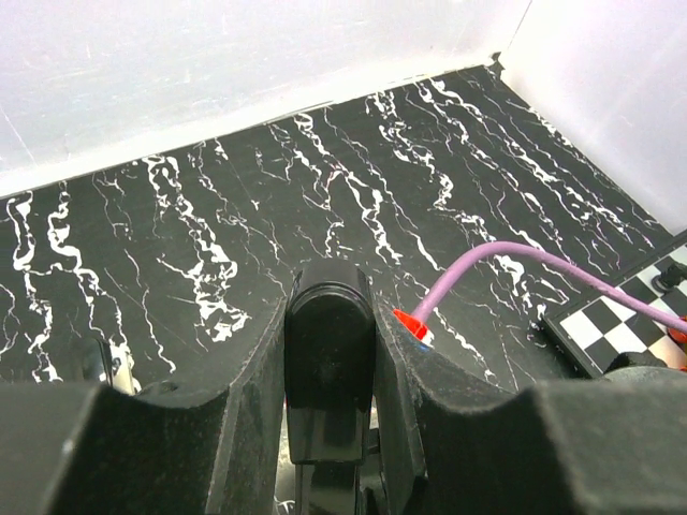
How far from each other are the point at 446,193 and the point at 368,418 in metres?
0.486

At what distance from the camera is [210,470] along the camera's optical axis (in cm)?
6.1

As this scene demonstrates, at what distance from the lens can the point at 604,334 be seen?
46.9 centimetres

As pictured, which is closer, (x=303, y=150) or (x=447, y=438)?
(x=447, y=438)

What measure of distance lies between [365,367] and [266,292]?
35.1cm

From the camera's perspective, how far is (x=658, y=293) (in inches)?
20.00

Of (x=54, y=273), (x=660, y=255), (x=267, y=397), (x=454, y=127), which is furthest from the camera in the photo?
(x=454, y=127)

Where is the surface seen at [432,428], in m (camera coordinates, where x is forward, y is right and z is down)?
(0.062, 0.014, 0.025)

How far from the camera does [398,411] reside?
0.091 m

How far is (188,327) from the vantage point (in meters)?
0.438

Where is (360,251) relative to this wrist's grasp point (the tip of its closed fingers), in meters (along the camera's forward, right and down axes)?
(0.365, 0.032, -0.030)

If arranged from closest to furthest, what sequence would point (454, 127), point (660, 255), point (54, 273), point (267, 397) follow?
point (267, 397)
point (54, 273)
point (660, 255)
point (454, 127)

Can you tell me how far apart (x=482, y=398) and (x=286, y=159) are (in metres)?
0.544

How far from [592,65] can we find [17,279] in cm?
82.8

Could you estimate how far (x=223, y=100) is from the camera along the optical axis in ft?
1.869

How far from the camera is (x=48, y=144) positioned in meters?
0.495

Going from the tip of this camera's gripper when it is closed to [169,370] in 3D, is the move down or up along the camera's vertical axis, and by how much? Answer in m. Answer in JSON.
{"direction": "down", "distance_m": 0.090}

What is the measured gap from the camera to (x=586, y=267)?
0.542 meters

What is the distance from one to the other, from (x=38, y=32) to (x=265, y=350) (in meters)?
0.479

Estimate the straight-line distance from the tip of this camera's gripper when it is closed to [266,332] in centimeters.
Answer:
4.2

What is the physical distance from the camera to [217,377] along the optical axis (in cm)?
8.1

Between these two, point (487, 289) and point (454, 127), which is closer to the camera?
point (487, 289)

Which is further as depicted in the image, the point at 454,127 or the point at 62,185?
the point at 454,127

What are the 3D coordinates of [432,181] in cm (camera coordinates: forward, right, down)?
(59.0, 13.5, -11.1)

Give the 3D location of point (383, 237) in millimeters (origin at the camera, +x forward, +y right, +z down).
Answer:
(529, 60, -29)

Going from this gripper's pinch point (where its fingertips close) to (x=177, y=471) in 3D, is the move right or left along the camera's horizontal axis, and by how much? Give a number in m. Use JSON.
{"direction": "left", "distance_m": 0.018}

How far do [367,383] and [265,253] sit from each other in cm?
37.8
